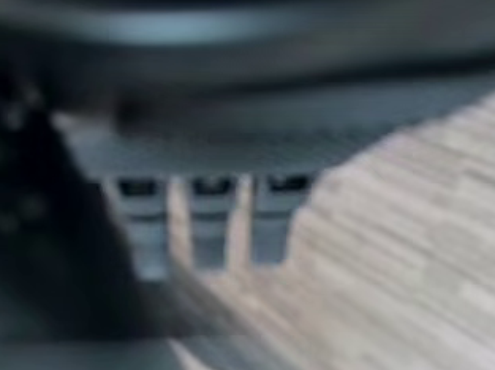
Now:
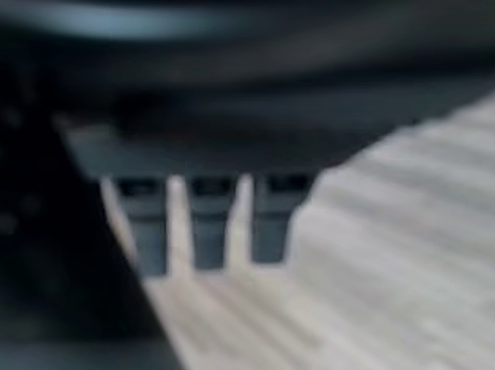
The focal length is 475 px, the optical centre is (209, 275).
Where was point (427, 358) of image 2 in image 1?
[452, 178]
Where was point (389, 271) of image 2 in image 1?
hidden
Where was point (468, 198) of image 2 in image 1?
out of view
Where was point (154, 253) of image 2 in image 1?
on the gripper
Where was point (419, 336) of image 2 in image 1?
[443, 157]
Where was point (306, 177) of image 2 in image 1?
on the gripper
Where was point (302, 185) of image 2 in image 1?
on the gripper
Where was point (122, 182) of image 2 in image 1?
on the gripper
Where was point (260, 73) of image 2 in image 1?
on the gripper
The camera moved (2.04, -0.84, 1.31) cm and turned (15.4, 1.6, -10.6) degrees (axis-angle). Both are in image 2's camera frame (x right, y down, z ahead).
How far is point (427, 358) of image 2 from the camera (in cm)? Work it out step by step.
Match in image 1: (452, 178)
Lens distortion: small
With the camera's turn undone = (452, 178) rotated by (-15.4, -1.6, 10.6) degrees = (436, 351)
Shift in x = 436 - 427 = 9 px, too small to triangulate
Depth by eye ≈ 77.1 cm
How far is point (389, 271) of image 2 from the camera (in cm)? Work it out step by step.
Match in image 1: hidden, so can't triangulate
Depth by eye ≈ 85.1 cm
